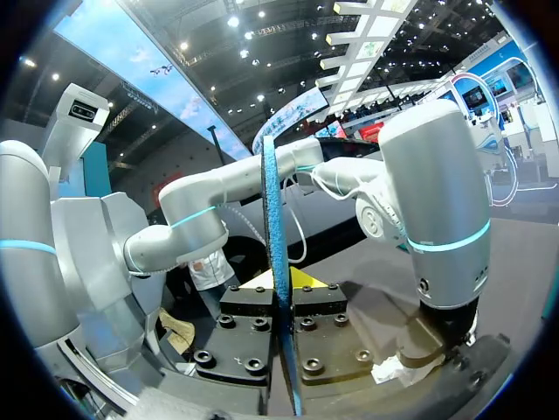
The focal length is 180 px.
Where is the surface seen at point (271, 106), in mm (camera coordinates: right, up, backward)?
(-447, 3491, -6163)

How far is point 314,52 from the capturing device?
4.50 metres

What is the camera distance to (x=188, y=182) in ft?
1.25

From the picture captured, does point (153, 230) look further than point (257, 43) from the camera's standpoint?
No

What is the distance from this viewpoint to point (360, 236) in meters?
2.68

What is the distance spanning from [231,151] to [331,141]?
467.9 cm

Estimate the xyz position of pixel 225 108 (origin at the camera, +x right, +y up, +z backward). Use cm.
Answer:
(-194.9, 316.2, -549.7)

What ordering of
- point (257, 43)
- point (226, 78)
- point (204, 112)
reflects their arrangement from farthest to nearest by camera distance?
1. point (204, 112)
2. point (226, 78)
3. point (257, 43)

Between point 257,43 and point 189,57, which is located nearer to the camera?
point 189,57

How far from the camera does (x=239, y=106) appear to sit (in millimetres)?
5674

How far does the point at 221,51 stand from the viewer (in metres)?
3.46

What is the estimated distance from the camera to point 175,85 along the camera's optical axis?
3.70m

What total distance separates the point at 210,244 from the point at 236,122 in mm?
6669

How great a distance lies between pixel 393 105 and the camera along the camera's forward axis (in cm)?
606.8

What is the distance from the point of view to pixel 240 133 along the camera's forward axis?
6.40 metres

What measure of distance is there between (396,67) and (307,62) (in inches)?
164.40

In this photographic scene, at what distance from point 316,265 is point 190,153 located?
6.04m
